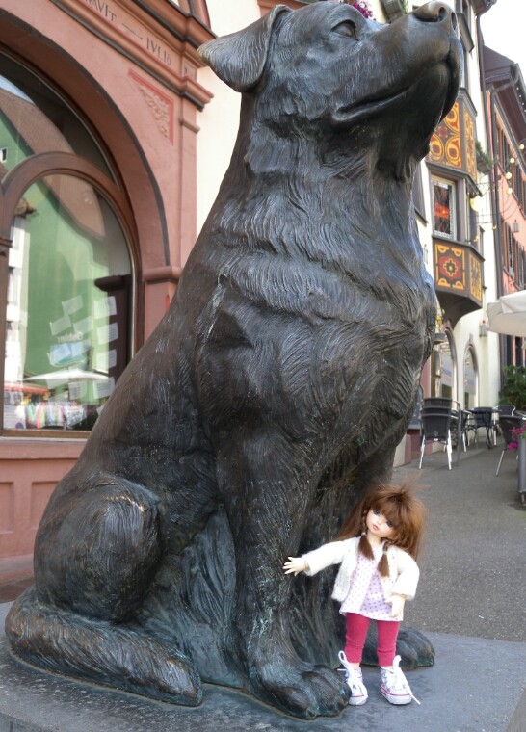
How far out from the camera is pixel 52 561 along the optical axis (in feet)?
5.41

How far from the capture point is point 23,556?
497cm

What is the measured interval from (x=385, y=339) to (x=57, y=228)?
5179 mm

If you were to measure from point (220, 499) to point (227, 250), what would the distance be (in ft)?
1.98

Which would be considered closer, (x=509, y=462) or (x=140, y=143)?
(x=140, y=143)

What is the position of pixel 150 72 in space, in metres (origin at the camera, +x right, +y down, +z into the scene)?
(-1.07, -2.79, 6.40)

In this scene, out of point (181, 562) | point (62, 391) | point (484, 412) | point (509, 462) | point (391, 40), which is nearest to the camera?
point (391, 40)

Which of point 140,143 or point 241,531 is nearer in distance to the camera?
point 241,531

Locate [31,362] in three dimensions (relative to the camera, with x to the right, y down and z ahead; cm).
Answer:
(-196, -3, 571)

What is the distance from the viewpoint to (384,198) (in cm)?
159

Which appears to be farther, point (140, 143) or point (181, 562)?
point (140, 143)

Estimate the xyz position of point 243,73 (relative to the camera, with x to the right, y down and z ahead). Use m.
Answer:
(-0.05, -0.69, 1.58)

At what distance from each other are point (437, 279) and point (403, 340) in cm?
1351

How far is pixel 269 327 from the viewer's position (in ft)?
4.88

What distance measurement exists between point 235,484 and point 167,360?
0.36 m

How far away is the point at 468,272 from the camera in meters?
15.2

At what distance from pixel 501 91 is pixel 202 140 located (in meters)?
17.5

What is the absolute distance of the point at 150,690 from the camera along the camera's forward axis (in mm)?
1518

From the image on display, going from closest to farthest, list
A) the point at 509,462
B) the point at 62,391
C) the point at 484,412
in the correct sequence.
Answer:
1. the point at 62,391
2. the point at 509,462
3. the point at 484,412

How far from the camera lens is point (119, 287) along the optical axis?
21.6 ft

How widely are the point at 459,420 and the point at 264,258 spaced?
37.9 ft

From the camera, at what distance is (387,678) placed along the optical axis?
61.6 inches

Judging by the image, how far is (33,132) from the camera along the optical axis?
5.69m
